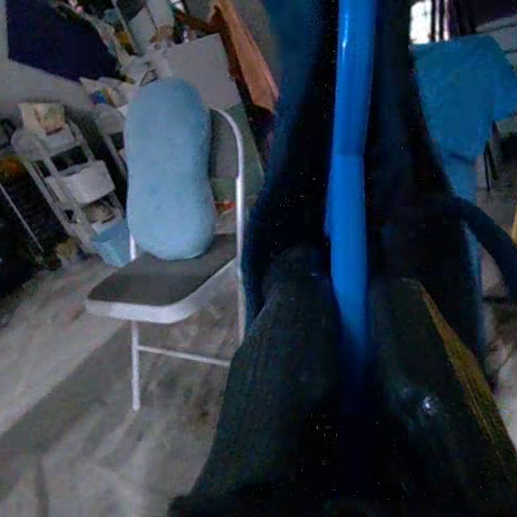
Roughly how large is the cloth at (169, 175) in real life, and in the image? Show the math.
Real size ~ 43.1 cm
Endpoints: (166, 79), (173, 258)
Apparent size = sqrt((173 - 166)**2 + (258 - 79)**2) = 179 px
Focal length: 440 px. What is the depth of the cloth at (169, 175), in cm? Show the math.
Depth = focal length * real size / apparent size = 440 * 43.1 / 179 = 105.9 cm
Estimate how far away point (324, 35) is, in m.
0.098
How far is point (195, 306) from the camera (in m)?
0.935
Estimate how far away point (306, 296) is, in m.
0.073
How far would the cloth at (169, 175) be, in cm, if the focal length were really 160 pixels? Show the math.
Depth = focal length * real size / apparent size = 160 * 43.1 / 179 = 38.5 cm
